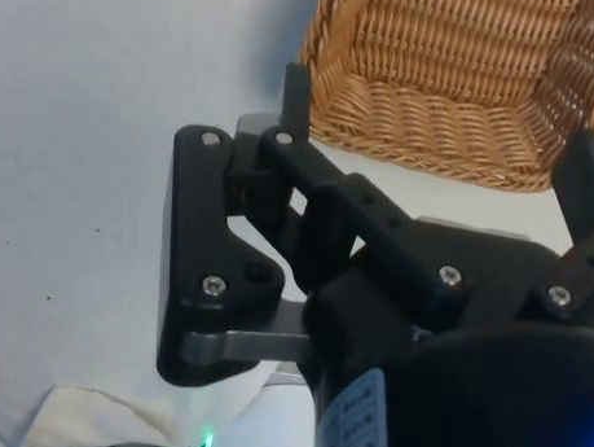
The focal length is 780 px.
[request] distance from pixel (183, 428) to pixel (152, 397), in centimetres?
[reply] about 4.0 cm
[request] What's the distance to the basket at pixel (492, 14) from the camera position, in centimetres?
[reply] about 48.6 cm
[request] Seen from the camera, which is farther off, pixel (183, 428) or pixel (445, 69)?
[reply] pixel (183, 428)
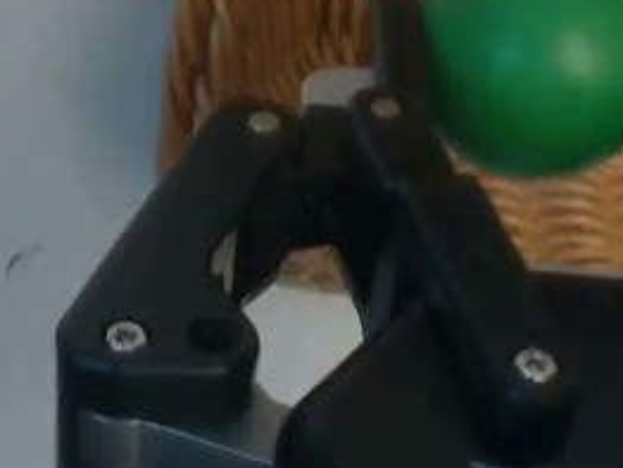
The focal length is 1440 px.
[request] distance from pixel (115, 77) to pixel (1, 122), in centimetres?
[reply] about 3.6 cm
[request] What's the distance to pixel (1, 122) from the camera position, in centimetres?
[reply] about 40.5 cm
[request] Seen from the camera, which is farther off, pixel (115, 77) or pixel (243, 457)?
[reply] pixel (115, 77)
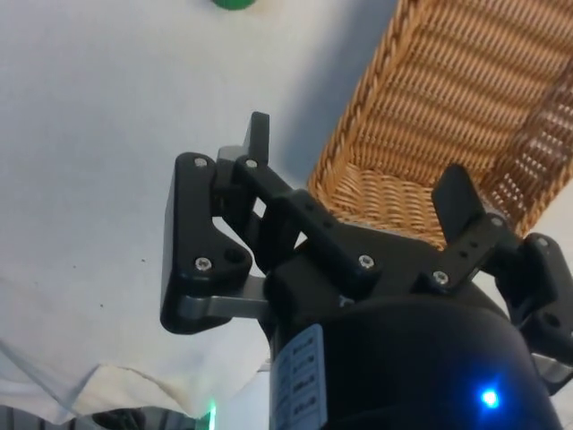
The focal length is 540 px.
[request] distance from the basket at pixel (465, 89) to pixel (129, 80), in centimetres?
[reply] about 26.6 cm
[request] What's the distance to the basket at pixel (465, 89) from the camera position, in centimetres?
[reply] about 43.2 cm
